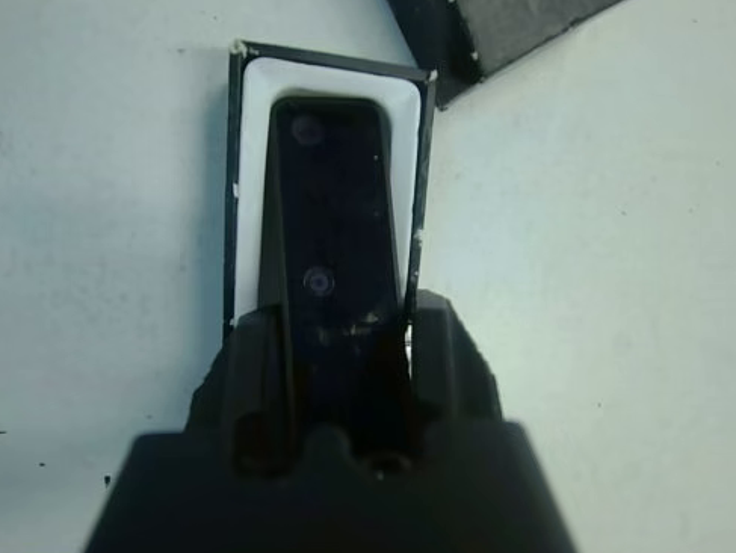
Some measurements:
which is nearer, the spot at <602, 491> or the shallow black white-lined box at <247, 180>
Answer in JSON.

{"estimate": "shallow black white-lined box at <247, 180>"}

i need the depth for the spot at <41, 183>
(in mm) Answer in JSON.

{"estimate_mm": 113}

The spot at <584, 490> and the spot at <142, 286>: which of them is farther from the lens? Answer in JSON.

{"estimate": "spot at <584, 490>"}

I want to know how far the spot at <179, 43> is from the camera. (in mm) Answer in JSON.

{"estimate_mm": 119}

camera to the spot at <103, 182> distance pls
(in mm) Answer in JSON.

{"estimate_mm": 117}

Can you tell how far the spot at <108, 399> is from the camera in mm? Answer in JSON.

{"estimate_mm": 120}

